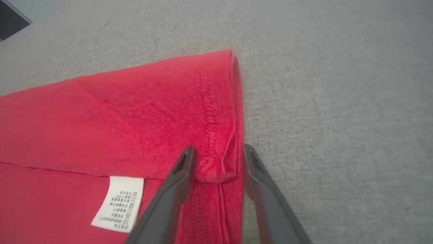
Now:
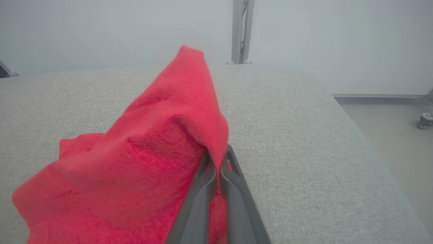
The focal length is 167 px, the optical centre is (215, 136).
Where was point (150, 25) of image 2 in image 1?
out of view
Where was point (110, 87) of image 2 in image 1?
out of view
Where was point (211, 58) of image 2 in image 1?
out of view
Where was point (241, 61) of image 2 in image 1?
out of view
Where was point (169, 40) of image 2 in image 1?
out of view
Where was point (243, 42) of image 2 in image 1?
out of view
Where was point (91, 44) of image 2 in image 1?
out of view
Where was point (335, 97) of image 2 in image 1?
out of view
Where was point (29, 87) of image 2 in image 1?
[55, 11]
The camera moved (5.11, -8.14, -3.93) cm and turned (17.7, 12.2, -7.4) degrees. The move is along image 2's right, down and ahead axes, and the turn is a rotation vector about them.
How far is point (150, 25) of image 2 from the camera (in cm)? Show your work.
Match in image 1: out of view, so can't triangulate
Estimated depth ≈ 56.9 cm
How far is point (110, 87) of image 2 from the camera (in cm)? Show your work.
Match in image 1: out of view, so can't triangulate
Estimated depth ≈ 30.7 cm
